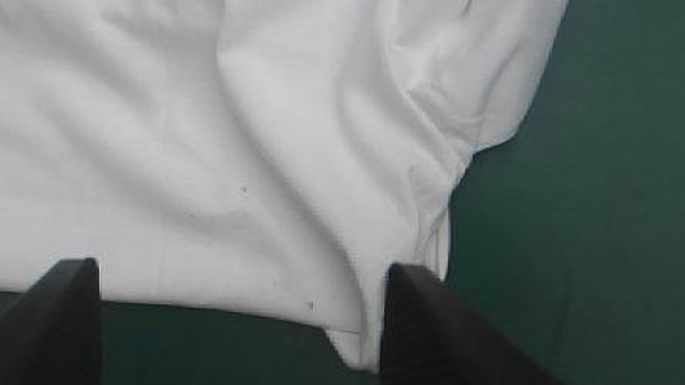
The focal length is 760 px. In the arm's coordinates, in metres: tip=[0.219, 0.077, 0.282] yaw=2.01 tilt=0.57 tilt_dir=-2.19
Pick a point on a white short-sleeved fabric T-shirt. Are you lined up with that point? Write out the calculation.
White short-sleeved fabric T-shirt: at (197, 34)
Where the gripper would land: (377, 256)
Gap right in the picture ≈ -0.079 m
Gap up in the picture ≈ 0.095 m
Picture right, in the arm's axes = (cos(yaw), sin(yaw)) = (cos(2.01), sin(2.01)) = (-0.425, 0.905)
Picture up, in the arm's axes = (-sin(yaw), cos(yaw)) = (-0.905, -0.425)
Move = gap right × picture right + gap up × picture up = -0.079 × (-0.425, 0.905) + 0.095 × (-0.905, -0.425) = (-0.052, -0.112) m
Goal = tip + move = (0.219, 0.077) + (-0.052, -0.112) = (0.167, -0.035) m
Distance to move = √((-0.052)² + (-0.112)²) = 0.123 m
Lined up (within 0.02 m)? 0.123 ≥ 0.02, so no
